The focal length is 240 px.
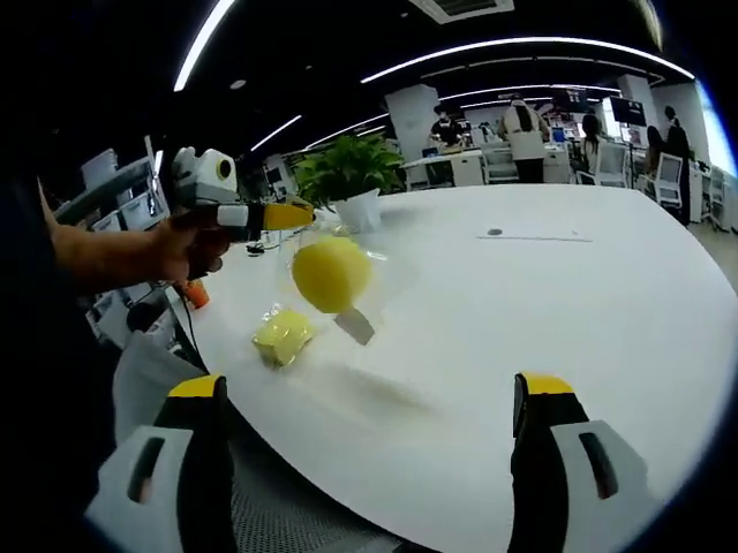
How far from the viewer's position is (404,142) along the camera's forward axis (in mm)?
4890

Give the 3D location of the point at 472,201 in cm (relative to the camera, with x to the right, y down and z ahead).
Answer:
(37.1, -26.0, 80.5)

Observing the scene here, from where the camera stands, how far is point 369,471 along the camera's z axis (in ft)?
0.562

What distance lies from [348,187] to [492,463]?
0.754m

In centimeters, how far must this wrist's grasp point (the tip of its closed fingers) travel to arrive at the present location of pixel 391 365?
17.6

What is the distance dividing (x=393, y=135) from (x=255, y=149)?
11.209 ft

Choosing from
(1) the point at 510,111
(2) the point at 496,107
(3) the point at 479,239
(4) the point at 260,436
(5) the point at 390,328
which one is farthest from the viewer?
(2) the point at 496,107

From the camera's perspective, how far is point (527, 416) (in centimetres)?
6.1

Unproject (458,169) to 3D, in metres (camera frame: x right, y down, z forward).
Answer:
(1.105, -1.287, 2.724)

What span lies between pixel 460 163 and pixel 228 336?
119.34 inches

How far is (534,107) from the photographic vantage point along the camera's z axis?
3.922 m

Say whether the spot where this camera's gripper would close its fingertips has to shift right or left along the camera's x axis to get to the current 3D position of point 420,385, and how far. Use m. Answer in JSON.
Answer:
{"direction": "right", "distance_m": 0.045}

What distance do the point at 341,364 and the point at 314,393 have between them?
57 millimetres

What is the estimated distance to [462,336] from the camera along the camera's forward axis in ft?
0.969

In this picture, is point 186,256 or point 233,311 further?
point 233,311

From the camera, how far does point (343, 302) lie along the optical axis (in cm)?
22.6

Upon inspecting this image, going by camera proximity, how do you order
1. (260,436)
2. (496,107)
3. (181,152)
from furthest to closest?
1. (496,107)
2. (260,436)
3. (181,152)

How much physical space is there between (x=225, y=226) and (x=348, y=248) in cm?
12.8

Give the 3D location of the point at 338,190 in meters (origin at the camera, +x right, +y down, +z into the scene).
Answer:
(-0.102, -0.260, 0.741)

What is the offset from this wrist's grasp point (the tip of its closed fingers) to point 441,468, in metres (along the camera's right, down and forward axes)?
(0.052, 0.120, 0.029)

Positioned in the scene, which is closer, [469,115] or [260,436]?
[260,436]

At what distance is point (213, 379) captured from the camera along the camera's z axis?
0.090 m

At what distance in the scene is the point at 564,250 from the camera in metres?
0.372

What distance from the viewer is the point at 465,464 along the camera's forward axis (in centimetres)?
15.2

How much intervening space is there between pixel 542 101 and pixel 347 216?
659.7cm

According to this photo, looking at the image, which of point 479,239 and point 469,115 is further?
point 469,115

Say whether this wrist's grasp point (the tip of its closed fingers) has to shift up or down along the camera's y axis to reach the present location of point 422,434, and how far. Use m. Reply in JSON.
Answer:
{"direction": "down", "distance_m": 0.104}
